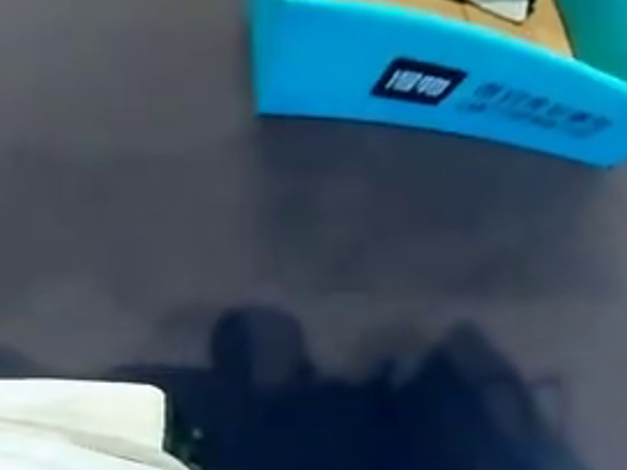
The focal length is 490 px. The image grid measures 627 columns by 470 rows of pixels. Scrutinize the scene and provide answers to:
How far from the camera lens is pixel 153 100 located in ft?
1.177

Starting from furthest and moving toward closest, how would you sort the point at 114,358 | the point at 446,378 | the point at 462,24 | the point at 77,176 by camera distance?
the point at 446,378
the point at 77,176
the point at 114,358
the point at 462,24

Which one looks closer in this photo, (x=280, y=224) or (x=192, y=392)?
(x=192, y=392)

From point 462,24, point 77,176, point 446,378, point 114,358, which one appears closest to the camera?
point 462,24

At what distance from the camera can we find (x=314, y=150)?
1.240ft

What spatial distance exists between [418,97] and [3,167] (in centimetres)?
31.5

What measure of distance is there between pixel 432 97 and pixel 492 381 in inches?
8.99

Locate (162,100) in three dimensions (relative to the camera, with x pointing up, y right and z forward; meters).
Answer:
(0.111, -0.113, 0.360)

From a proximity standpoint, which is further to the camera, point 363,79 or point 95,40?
point 95,40

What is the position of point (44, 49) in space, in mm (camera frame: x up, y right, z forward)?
(174, -215, 350)

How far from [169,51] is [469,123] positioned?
249 mm

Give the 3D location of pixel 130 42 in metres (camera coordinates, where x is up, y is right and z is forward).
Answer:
(0.170, -0.143, 0.367)

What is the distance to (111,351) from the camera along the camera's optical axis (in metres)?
0.308

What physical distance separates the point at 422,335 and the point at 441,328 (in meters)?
0.018

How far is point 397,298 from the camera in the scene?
366 millimetres

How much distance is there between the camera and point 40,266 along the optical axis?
0.310m

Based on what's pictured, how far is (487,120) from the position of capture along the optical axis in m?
0.383

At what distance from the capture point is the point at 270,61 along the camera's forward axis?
304mm

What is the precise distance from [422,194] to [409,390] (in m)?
0.157

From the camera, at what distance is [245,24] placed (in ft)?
1.291

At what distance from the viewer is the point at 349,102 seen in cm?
36.0

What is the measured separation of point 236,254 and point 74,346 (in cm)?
13.3
